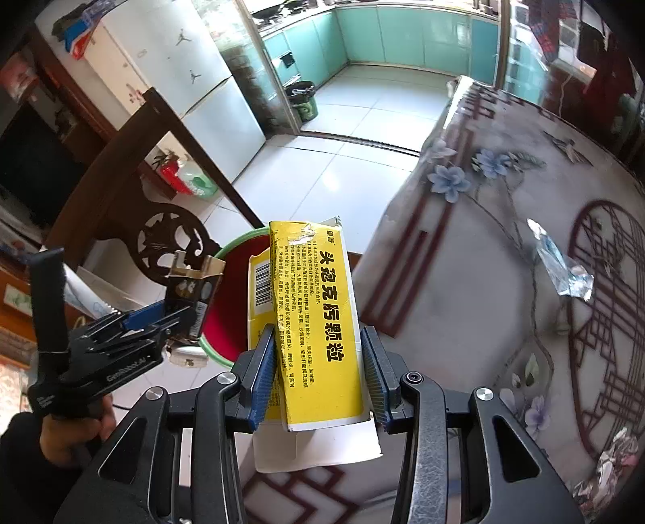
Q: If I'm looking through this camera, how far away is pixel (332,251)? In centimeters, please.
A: about 13.3 centimeters
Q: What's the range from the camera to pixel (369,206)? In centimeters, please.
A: about 121.2 centimeters
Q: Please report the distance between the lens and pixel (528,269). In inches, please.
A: about 8.2 inches
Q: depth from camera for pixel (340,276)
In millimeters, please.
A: about 127 millimeters
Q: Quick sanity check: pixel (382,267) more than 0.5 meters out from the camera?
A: nope
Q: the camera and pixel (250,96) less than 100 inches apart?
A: yep
